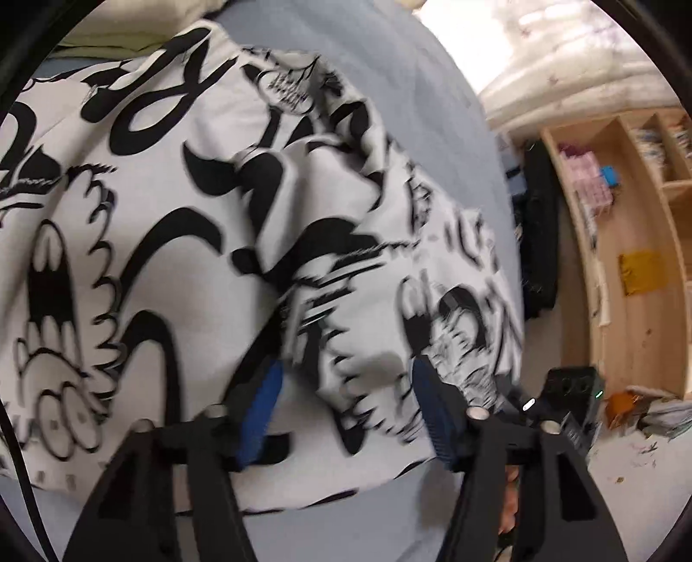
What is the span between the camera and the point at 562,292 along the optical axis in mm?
920

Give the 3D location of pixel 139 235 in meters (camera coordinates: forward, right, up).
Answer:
(0.076, -0.076, 0.022)

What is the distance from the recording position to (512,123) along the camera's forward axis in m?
0.899

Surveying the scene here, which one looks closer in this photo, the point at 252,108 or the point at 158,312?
the point at 158,312

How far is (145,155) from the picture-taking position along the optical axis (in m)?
0.077

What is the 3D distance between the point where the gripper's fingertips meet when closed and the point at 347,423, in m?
0.036

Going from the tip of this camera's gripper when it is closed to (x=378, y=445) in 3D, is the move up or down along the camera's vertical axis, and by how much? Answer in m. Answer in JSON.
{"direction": "down", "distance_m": 0.059}

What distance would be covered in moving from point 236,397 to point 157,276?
53 millimetres

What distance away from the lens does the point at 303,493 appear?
10.7cm

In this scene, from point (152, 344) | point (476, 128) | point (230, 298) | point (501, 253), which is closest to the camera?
point (152, 344)

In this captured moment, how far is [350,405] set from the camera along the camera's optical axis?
12.2cm

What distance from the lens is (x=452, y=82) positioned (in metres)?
0.473

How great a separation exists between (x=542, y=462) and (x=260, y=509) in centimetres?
12.0

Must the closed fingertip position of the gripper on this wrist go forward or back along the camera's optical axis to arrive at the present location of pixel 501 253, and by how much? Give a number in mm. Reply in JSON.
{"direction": "forward", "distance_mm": 297}

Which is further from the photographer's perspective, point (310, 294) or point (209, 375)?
point (310, 294)

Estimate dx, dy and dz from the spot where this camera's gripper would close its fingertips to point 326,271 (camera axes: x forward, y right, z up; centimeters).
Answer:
(-1.7, -0.8, 4.4)

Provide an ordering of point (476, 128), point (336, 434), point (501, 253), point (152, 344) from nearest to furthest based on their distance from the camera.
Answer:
point (152, 344)
point (336, 434)
point (501, 253)
point (476, 128)

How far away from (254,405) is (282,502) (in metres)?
0.069

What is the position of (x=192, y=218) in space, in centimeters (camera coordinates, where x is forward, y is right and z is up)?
(9.3, -6.2, 3.1)

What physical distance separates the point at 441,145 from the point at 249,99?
0.927 ft

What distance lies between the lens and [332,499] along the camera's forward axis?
118mm

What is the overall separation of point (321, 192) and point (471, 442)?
0.115 m

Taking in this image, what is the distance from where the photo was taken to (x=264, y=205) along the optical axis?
10.8cm

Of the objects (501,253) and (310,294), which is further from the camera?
(501,253)

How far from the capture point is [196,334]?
0.295ft

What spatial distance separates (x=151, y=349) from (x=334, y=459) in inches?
4.21

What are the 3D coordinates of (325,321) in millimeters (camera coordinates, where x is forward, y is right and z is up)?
(113, -8, -12)
